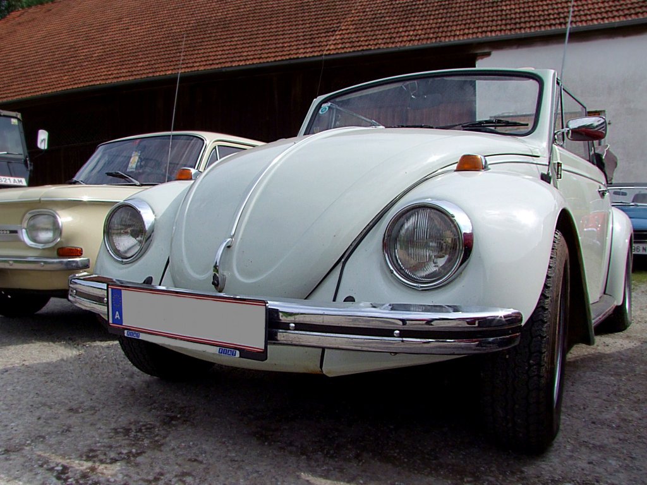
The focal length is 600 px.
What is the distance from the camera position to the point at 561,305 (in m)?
2.14

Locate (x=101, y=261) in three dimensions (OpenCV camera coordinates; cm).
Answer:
(-91, 8, 246)

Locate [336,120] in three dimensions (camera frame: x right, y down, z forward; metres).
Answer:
(0.07, -0.69, 3.41)

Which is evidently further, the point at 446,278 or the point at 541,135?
the point at 541,135

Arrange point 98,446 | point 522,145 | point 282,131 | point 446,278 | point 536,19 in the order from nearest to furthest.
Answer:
point 446,278, point 98,446, point 522,145, point 536,19, point 282,131

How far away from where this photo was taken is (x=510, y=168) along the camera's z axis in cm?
243

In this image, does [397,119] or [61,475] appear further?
[397,119]

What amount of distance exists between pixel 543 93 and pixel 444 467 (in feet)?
6.32

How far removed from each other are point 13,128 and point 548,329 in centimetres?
865

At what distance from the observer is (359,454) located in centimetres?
207

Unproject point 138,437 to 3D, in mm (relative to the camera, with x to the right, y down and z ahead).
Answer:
(-676, 713, 2203)

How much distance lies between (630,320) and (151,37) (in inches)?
566

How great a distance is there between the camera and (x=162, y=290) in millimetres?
1984

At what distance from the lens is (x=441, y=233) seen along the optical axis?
1.77 meters

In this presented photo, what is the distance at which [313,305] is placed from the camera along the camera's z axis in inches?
68.3

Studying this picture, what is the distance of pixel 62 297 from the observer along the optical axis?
370 centimetres

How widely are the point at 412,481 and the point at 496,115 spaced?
1.87 meters

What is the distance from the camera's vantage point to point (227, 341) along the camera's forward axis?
6.07 ft

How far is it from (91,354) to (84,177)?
1.74 m

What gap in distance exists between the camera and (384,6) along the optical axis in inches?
514

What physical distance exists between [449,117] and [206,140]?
7.24 ft

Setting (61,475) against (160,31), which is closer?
(61,475)

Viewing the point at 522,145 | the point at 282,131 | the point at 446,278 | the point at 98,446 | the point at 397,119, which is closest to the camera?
the point at 446,278
